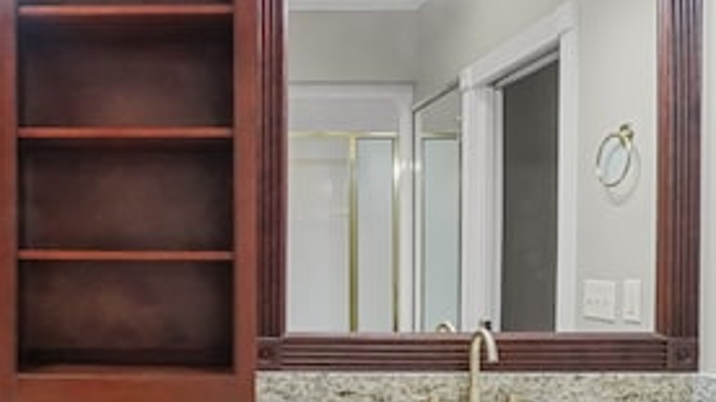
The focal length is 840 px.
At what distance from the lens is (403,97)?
2.24 metres

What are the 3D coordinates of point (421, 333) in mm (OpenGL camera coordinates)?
(152, -339, -2185)

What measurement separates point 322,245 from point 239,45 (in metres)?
0.56

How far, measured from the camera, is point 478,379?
7.00 feet

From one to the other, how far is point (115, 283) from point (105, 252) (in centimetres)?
19

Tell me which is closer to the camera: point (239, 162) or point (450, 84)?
point (239, 162)

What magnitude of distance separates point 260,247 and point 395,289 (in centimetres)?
37

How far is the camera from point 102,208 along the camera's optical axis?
2.05 meters

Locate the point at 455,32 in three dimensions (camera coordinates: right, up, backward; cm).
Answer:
(23, 43, -229)

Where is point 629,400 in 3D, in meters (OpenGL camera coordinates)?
(0.66, -0.51, -2.24)

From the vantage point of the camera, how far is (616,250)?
2312mm

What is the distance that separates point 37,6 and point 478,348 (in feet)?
4.44

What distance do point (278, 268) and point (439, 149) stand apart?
1.70 feet

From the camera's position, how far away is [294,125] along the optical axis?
2159 mm

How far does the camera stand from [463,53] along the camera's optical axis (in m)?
2.30

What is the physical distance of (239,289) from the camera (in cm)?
187

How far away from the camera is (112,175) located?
81.0 inches

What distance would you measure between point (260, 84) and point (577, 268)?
3.10ft

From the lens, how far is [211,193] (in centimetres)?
210

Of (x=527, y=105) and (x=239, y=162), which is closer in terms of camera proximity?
(x=239, y=162)
